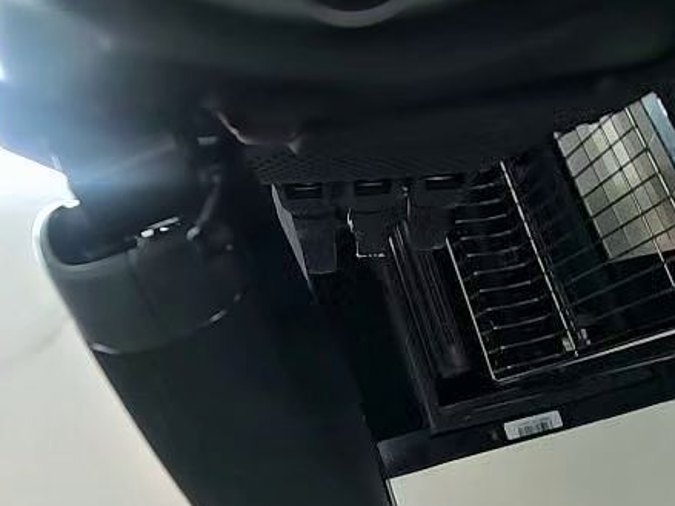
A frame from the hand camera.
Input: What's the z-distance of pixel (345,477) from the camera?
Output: About 0.077 metres.
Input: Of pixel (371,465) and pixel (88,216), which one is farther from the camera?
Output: It would be pixel (371,465).
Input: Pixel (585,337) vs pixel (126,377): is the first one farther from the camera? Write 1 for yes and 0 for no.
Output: 1
